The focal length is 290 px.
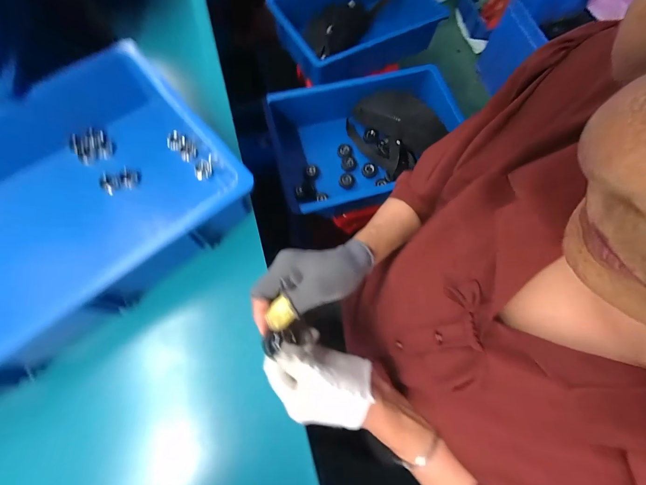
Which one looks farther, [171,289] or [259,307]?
[171,289]

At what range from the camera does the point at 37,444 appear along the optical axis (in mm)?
485

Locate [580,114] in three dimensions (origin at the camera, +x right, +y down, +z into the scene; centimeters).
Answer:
(17.1, -8.5, 19.2)

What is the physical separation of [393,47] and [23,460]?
1192 mm

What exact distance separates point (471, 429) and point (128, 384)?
0.642 meters

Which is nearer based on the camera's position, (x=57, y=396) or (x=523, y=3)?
(x=57, y=396)

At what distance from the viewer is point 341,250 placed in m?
0.347

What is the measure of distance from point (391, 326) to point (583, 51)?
30.9 cm

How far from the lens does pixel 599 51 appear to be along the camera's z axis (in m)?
0.196

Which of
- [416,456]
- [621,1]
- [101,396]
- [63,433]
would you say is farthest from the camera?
[621,1]

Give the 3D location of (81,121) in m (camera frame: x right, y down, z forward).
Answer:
(-0.362, -0.182, 0.434)

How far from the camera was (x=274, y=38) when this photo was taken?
112.2 centimetres

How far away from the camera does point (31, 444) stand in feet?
1.581

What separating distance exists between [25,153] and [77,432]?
47.9 centimetres

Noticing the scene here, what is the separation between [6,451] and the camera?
465mm

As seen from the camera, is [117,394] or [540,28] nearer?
[117,394]

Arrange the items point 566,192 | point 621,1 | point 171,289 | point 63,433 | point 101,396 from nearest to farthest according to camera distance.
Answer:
point 566,192
point 171,289
point 63,433
point 101,396
point 621,1

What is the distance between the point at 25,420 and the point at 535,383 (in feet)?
2.468

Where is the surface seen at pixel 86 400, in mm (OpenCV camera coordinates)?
(-450, 300, 550)

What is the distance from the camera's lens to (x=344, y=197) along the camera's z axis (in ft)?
1.969

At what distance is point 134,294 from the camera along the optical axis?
0.367m

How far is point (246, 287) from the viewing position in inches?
18.92

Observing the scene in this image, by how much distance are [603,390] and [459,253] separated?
13.5 cm
